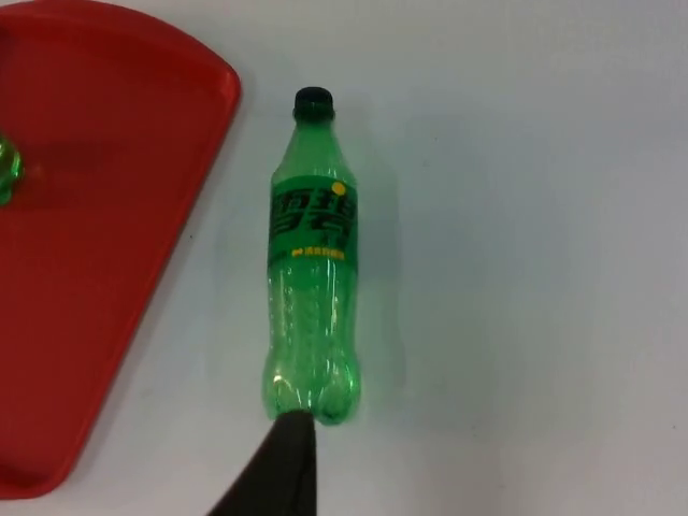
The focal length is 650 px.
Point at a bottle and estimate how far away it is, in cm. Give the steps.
Pixel: (312, 375)
Edge pixels: (268, 255), (357, 255)
Apparent span = 357 − 268 = 89 px
Actual span ≈ 6.0 cm
Depth = focal length × actual span ÷ apparent span = 650 × 6.0 ÷ 89 = 43.8 cm
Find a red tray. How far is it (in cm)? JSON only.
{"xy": [118, 106], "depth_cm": 54.6}
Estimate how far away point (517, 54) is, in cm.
53.9
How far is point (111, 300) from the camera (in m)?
0.48
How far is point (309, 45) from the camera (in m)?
0.56
